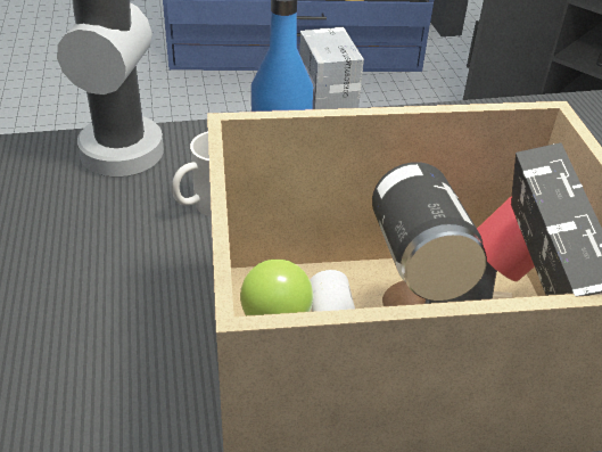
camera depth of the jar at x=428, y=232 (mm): 599
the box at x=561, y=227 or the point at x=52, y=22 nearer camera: box at x=561, y=227
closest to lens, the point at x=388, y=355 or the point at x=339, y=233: point at x=388, y=355
